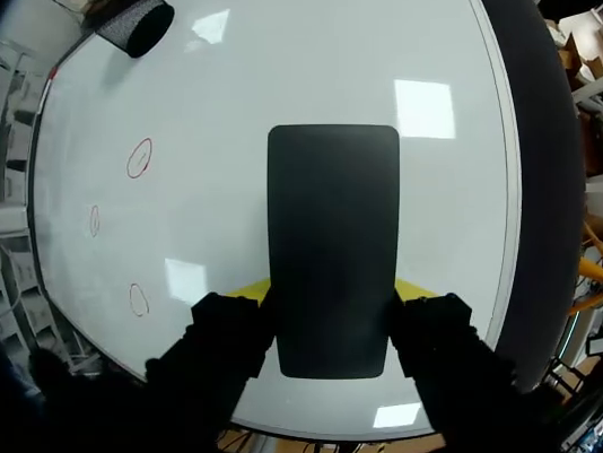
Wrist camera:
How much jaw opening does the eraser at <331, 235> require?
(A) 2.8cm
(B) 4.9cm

(B)

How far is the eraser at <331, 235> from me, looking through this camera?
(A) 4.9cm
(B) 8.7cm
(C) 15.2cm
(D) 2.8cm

(B)

